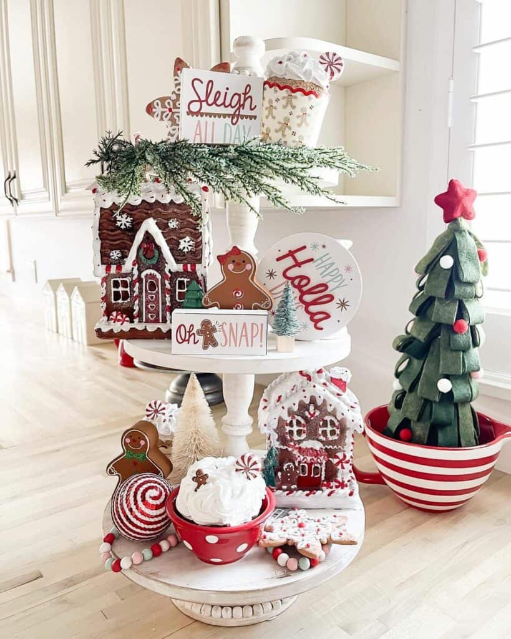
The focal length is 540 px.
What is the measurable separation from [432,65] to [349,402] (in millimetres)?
869

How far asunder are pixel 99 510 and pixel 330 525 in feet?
1.74

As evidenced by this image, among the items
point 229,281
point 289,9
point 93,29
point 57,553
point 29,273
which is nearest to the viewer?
point 229,281

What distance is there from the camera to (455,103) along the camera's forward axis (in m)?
1.25

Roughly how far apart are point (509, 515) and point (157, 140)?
1.26 metres

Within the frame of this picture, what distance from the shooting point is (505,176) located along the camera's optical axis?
1.19 m

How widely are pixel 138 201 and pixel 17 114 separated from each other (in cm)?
188

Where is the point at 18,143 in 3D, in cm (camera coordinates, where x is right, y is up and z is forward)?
(-102, 76, 234)

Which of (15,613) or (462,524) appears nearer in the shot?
(15,613)

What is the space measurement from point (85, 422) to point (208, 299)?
94cm

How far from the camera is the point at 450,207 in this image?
1056 millimetres

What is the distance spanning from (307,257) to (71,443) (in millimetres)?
918

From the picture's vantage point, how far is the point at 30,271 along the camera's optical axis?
3.11 m

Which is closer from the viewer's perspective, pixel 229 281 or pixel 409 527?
pixel 229 281

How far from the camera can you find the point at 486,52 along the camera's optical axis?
1196 mm

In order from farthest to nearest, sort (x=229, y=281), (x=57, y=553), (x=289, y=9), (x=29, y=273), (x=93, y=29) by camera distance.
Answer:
(x=29, y=273) → (x=93, y=29) → (x=289, y=9) → (x=57, y=553) → (x=229, y=281)

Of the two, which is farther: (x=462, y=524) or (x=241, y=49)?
(x=462, y=524)

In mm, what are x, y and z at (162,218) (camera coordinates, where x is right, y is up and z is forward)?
(-133, 144, 778)

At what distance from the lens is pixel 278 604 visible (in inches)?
32.2

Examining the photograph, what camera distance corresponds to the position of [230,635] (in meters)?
0.79

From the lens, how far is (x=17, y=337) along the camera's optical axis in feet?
8.13

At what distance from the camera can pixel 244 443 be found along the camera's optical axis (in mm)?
872

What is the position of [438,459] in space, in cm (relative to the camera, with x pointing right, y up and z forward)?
(35, -27, 104)
